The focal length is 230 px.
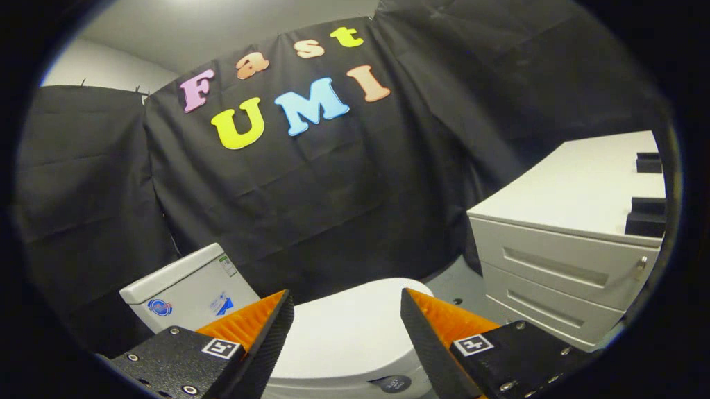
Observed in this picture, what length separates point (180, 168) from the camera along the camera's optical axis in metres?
1.04

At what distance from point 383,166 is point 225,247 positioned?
3.338 feet

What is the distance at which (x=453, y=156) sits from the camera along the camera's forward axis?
117.0 cm

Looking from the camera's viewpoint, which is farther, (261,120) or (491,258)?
(261,120)

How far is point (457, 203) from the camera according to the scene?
124.0cm

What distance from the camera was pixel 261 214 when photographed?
44.89 inches

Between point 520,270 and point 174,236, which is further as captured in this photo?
point 174,236

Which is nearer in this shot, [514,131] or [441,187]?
[514,131]

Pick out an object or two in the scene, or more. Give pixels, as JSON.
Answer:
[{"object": "closed toilet lid", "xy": [343, 338]}]

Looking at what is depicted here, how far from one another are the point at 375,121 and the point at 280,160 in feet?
1.94

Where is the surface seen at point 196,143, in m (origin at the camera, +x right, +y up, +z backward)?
(-0.948, 0.386, -1.087)

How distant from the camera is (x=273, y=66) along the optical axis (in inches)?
47.69

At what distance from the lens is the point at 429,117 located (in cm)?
119.6

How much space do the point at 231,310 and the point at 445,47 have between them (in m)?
1.43

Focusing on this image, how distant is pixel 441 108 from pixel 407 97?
30.1cm

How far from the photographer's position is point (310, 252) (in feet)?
3.80

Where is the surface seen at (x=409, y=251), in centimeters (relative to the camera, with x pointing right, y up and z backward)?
(30.8, -33.9, -123.8)

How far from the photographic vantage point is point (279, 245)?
1.14 meters
